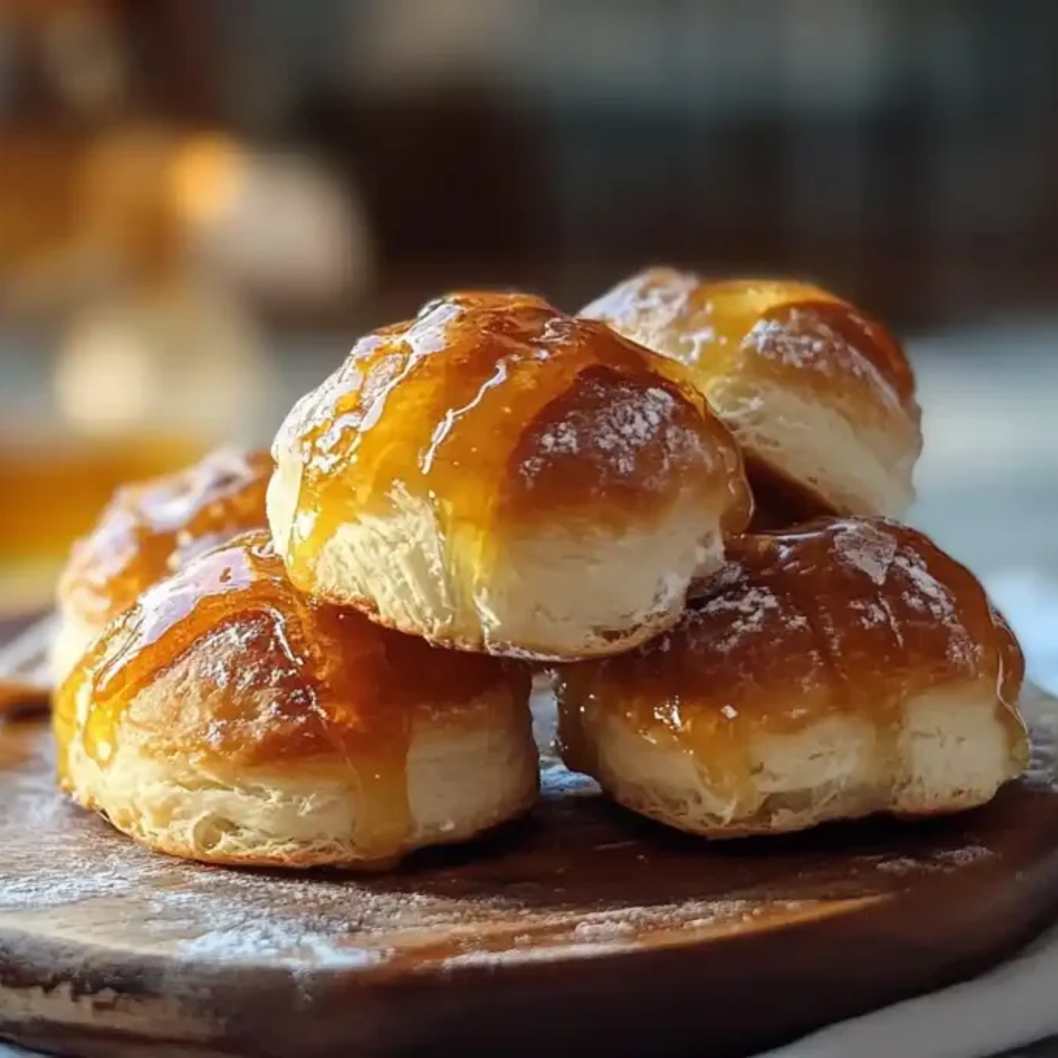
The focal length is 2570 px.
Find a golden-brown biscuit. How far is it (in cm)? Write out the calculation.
Pixel: (507, 484)
Edges: (279, 465), (750, 499)
Apparent span = sqrt((750 - 279)^2 + (499 - 465)^2) = 472 px
Actual span ≈ 6.8 cm
Distance from the camera = focal length * actual span / apparent span = 2570 * 6.8 / 472 = 37.0 cm
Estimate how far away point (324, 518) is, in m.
0.377
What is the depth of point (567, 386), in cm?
37.2
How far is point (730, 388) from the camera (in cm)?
40.6
